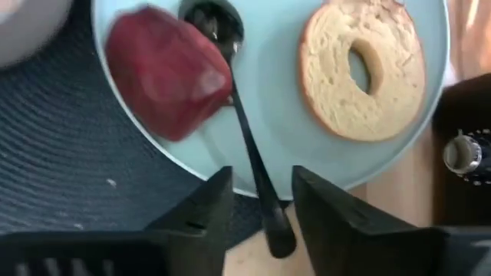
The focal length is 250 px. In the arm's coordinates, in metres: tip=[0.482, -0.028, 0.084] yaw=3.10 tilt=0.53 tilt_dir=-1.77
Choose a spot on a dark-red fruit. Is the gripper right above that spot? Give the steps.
Dark-red fruit: at (166, 73)
Going straight down, the gripper lands at: (251, 178)
Error right in the image ≈ -0.050 m
Error up in the image ≈ 0.053 m
Image right, in the arm's axes = (cos(yaw), sin(yaw)) = (cos(3.10), sin(3.10)) = (-0.999, 0.042)
Image up, in the arm's axes = (-sin(yaw), cos(yaw)) = (-0.042, -0.999)
Move = error right · image right + error up · image up = -0.050 · (-0.999, 0.042) + 0.053 · (-0.042, -0.999) = (0.048, -0.055) m
Goal = tip + move = (0.482, -0.028) + (0.048, -0.055) = (0.530, -0.083) m
Distance to move = √(0.048² + (-0.055)²) = 0.073 m
Lined up (within 0.02 m)? 0.073 ≥ 0.02, so no
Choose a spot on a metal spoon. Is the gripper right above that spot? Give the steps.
Metal spoon: at (245, 131)
Going straight down, the gripper lands at: (251, 178)
Error right in the image ≈ -0.004 m
Error up in the image ≈ 0.033 m
Image right, in the arm's axes = (cos(yaw), sin(yaw)) = (cos(3.10), sin(3.10)) = (-0.999, 0.042)
Image up, in the arm's axes = (-sin(yaw), cos(yaw)) = (-0.042, -0.999)
Move = error right · image right + error up · image up = -0.004 · (-0.999, 0.042) + 0.033 · (-0.042, -0.999) = (0.003, -0.033) m
Goal = tip + move = (0.482, -0.028) + (0.003, -0.033) = (0.485, -0.061) m
Distance to move = √(0.003² + (-0.033)²) = 0.033 m
Lined up (within 0.02 m)? 0.033 ≥ 0.02, so no
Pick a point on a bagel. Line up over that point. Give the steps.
Bagel: at (361, 70)
Going straight down, the gripper lands at: (251, 178)
Error right in the image ≈ 0.082 m
Error up in the image ≈ 0.080 m
Image right, in the arm's axes = (cos(yaw), sin(yaw)) = (cos(3.10), sin(3.10)) = (-0.999, 0.042)
Image up, in the arm's axes = (-sin(yaw), cos(yaw)) = (-0.042, -0.999)
Move = error right · image right + error up · image up = 0.082 · (-0.999, 0.042) + 0.080 · (-0.042, -0.999) = (-0.085, -0.076) m
Goal = tip + move = (0.482, -0.028) + (-0.085, -0.076) = (0.397, -0.104) m
Distance to move = √((-0.085)² + (-0.076)²) = 0.114 m
Lined up to begin with (within 0.02 m)? 0.114 ≥ 0.02, so no
